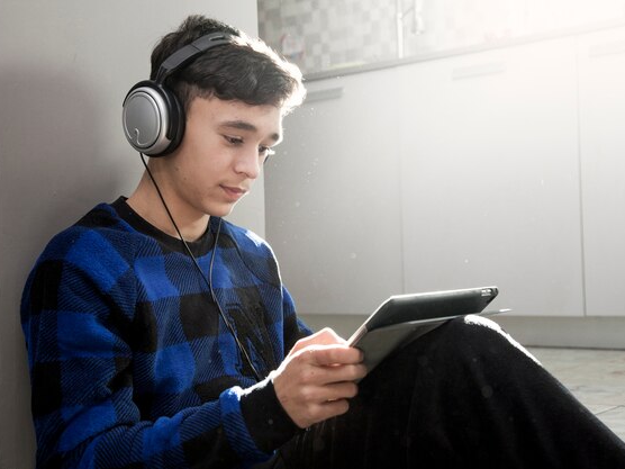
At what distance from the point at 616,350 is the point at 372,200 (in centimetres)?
102

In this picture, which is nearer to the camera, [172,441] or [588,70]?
[172,441]

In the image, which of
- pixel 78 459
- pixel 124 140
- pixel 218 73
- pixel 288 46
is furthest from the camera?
pixel 288 46

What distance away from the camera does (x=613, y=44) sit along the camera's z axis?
2.64m

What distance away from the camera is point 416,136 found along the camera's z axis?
300 cm

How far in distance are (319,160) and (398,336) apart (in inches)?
96.9

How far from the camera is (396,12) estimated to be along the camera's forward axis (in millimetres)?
3806

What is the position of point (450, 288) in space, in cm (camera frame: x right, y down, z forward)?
(49, 19, 290)

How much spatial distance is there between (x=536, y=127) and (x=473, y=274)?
0.56m

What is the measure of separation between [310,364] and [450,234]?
2.24 m

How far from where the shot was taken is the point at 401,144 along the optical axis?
9.97 feet

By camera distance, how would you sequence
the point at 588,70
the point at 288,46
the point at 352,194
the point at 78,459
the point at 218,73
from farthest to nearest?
the point at 288,46, the point at 352,194, the point at 588,70, the point at 218,73, the point at 78,459

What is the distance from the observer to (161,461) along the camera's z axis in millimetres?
815

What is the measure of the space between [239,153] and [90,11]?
12.8 inches

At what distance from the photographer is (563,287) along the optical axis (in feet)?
9.07

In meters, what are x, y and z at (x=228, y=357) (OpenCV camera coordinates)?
(-0.10, 0.15, 1.01)

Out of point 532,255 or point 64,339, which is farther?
point 532,255

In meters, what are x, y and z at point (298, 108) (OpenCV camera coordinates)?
(-0.06, -0.50, 3.26)

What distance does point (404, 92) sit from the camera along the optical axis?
3013 millimetres

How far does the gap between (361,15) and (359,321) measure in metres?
1.52

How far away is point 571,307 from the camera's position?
276cm

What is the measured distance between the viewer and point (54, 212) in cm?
108

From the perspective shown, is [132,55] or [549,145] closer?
[132,55]
